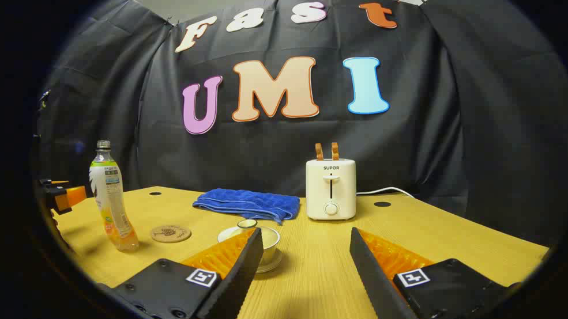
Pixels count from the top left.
(1) What distance is the round cork coaster located at column 170, row 234 from the camera at?
1. 666 millimetres
2. 318 millimetres
Solution: 2
(2) Which is more close to camera, the folded blue towel located at column 248, row 203 or the white toaster located at column 331, row 188?
1. the folded blue towel
2. the white toaster
Solution: 2
(3) Checking: how far is pixel column 290, row 235 from the folded blue towel located at column 248, row 203?
1. 40 millimetres
2. 69 millimetres
3. 118 millimetres
4. 203 millimetres
Solution: 4
